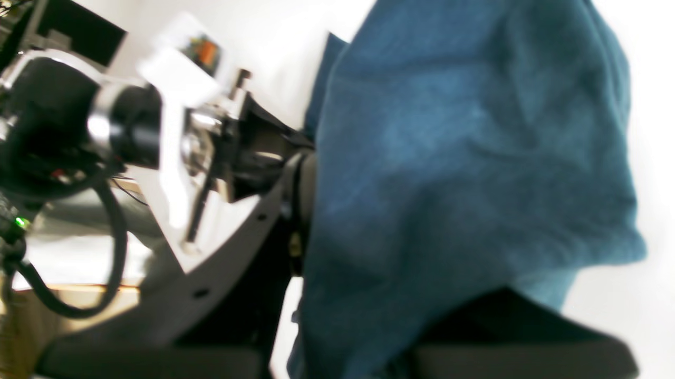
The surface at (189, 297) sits 2.2 in from the camera.
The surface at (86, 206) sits 31.7 in from the camera.
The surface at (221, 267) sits 2.6 in from the camera.
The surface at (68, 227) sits 29.1 in from the camera.
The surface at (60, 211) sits 29.6 in from the camera.
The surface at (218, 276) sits 2.5 in from the camera.
